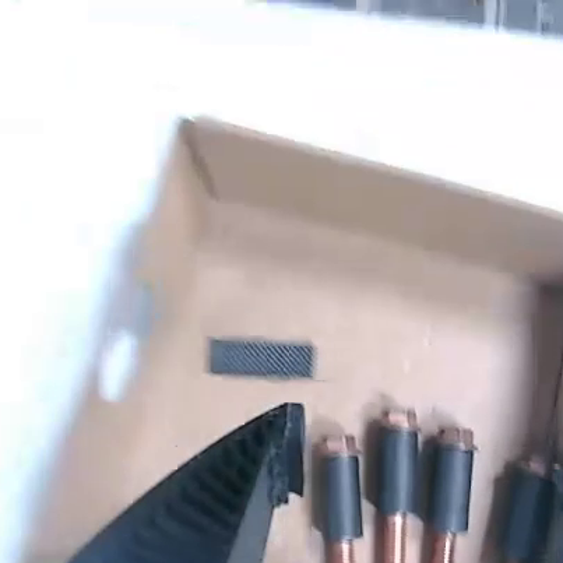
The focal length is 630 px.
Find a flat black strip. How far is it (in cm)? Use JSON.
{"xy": [263, 358], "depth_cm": 29.5}
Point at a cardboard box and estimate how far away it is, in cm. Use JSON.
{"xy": [404, 196], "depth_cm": 26.8}
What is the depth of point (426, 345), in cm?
30.0
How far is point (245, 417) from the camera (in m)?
0.291
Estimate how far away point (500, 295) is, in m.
0.306
